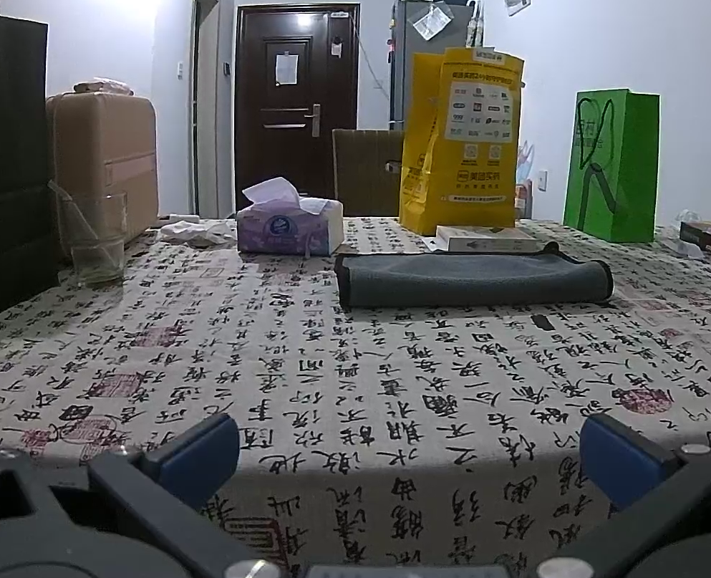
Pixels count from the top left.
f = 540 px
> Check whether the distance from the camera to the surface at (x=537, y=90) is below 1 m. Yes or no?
No
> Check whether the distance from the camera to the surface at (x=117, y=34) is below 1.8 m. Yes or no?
No
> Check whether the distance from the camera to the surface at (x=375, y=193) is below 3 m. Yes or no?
Yes
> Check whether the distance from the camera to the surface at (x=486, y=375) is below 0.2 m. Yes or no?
No
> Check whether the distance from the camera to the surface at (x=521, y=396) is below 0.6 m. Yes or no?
Yes
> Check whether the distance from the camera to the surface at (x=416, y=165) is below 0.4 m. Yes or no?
No
